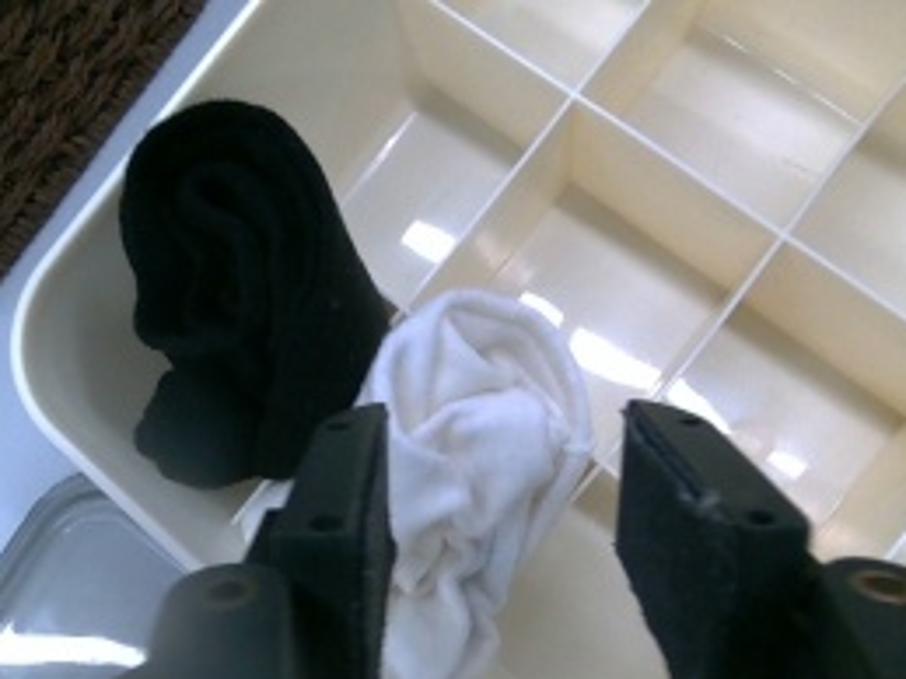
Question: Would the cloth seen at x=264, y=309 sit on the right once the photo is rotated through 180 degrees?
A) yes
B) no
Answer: A)

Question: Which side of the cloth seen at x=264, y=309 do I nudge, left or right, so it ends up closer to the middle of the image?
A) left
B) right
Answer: A)

